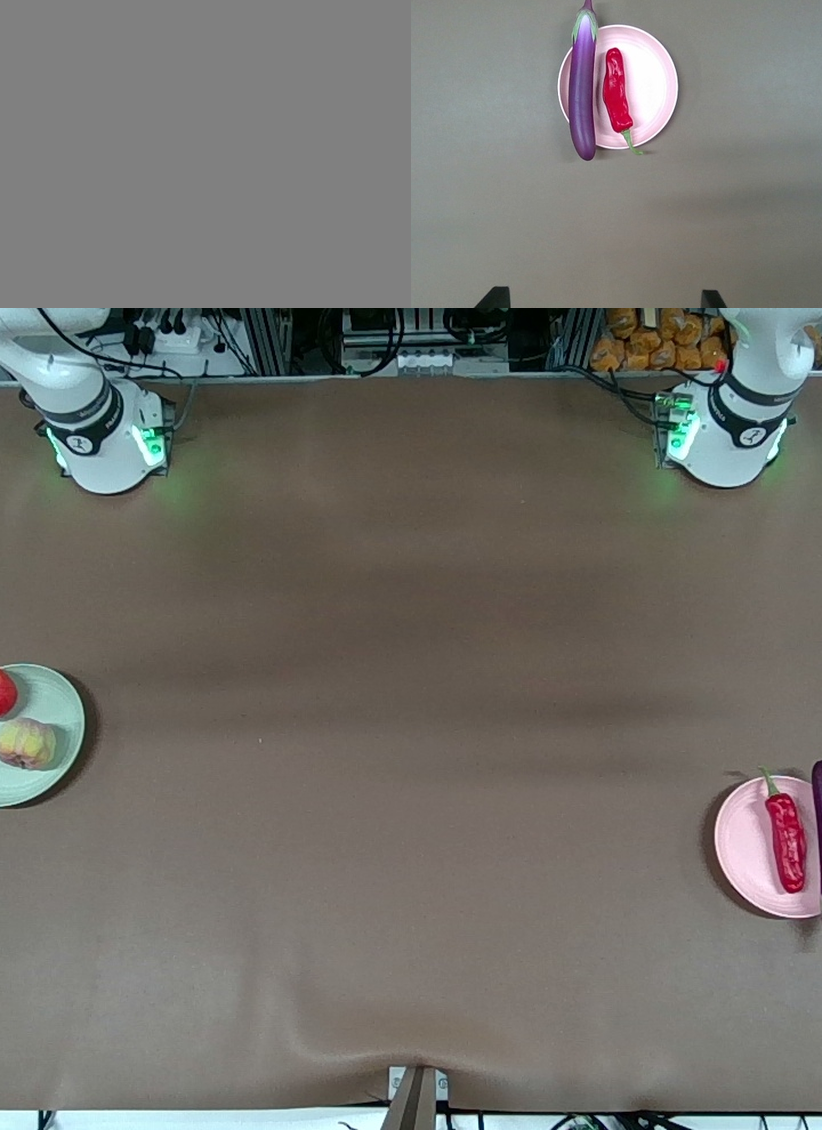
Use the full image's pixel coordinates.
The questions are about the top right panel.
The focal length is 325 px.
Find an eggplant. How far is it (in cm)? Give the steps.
Pixel: (581, 92)
Opposite edges: (581, 158), (584, 3)
Span in pixels = √((584 - 581)² + (158 - 3)²) = 155 px
Real span ≈ 23.5 cm
Depth = focal length · real span / span in pixels = 325 · 23.5 / 155 = 49.3 cm
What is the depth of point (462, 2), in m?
0.534
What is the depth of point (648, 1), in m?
0.530
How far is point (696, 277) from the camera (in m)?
0.620
